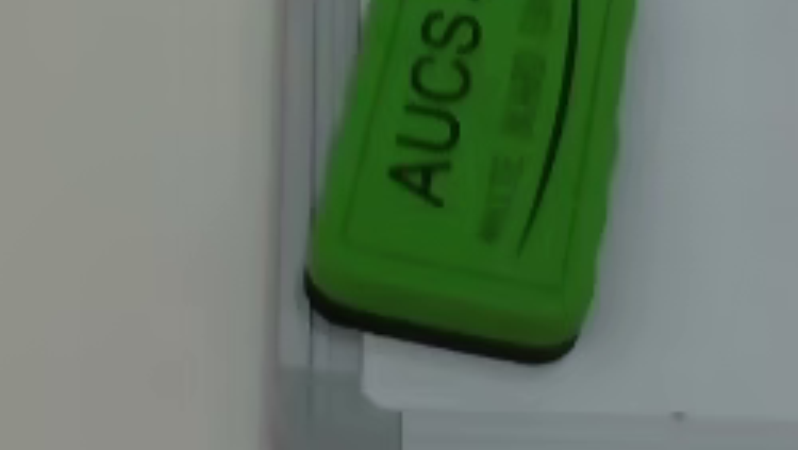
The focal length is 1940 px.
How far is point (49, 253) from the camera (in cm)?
40.7
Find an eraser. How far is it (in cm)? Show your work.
Location: (477, 119)
Opposite edges: (346, 94), (619, 147)
Size in the image = sqrt((619 - 346)^2 + (147 - 94)^2) = 278 px
Physical size ≈ 5.8 cm
Distance = focal length * physical size / size in the image = 1940 * 5.8 / 278 = 40.5 cm
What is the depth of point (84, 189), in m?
0.416
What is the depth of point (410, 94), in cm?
40.9
